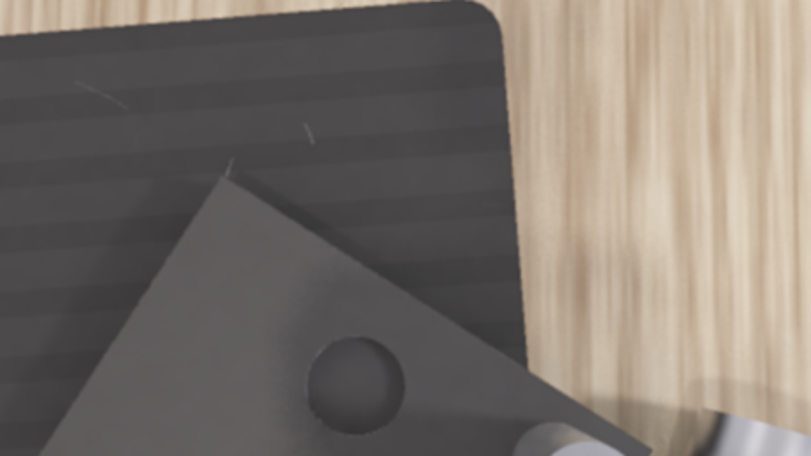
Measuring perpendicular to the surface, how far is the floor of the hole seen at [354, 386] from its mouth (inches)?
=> 0.2 in
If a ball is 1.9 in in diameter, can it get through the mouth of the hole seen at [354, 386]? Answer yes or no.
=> no
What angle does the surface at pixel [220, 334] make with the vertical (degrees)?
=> 90°
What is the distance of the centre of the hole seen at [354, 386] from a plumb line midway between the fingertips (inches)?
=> 1.2 in
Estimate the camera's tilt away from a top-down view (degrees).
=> 8°
